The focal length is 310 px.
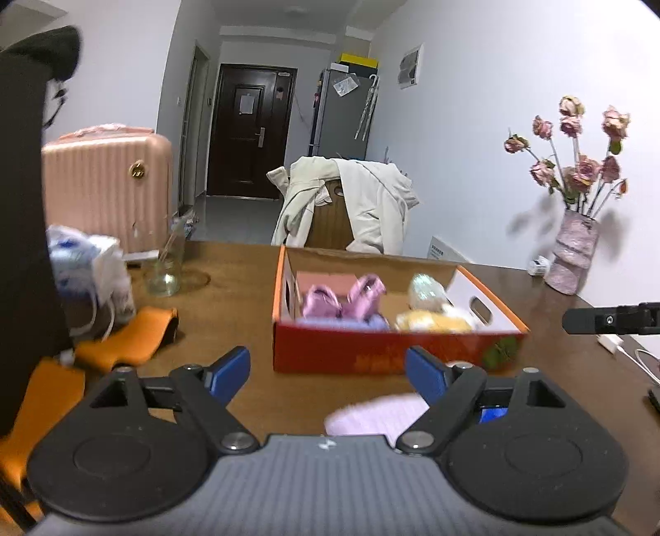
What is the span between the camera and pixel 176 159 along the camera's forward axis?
2.89 m

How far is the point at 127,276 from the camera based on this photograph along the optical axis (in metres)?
0.33

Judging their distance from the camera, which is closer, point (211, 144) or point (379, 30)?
point (379, 30)

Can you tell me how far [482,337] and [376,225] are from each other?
2.982 ft

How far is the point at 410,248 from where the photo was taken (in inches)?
77.63

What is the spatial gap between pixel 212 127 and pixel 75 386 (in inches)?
185.82

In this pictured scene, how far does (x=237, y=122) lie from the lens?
4.08 metres

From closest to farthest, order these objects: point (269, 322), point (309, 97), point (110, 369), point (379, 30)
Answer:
point (110, 369) < point (269, 322) < point (379, 30) < point (309, 97)

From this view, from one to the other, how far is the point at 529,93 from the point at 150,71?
2697 mm

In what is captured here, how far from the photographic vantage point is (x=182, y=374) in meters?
0.09

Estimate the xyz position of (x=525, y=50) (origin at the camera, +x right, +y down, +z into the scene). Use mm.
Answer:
(832, -952, 832)

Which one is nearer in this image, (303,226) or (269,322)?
(269,322)

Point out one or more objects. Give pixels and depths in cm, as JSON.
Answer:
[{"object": "orange box", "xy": [387, 351], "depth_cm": 32.0}]

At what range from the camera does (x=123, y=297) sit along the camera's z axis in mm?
334

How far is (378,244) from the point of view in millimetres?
1211

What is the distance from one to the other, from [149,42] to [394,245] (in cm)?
263.6

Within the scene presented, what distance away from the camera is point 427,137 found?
69.26 inches

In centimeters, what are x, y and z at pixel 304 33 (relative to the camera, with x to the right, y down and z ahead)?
(-34.3, -342.9, 337.5)
